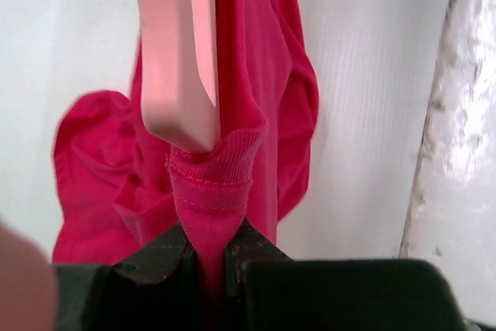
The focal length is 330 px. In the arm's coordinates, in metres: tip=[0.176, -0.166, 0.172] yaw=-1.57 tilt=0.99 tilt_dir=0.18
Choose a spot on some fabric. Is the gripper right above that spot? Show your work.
Fabric: at (128, 185)
Where the gripper would land: (269, 198)
Gap right in the image ≈ -0.135 m
Gap up in the image ≈ 0.014 m
Image right, in the arm's axes = (cos(yaw), sin(yaw)) = (cos(-1.57), sin(-1.57)) = (0.001, -1.000)
Image up, in the arm's axes = (-sin(yaw), cos(yaw)) = (1.000, 0.001)
Move = gap right * image right + gap up * image up = -0.135 * (0.001, -1.000) + 0.014 * (1.000, 0.001) = (0.014, 0.135) m
Goal = tip + move = (0.176, -0.166) + (0.014, 0.135) = (0.190, -0.031) m
Length of the move = sqrt(0.014^2 + 0.135^2) = 0.136 m
Lined up (within 0.02 m)? 0.136 >= 0.02, so no
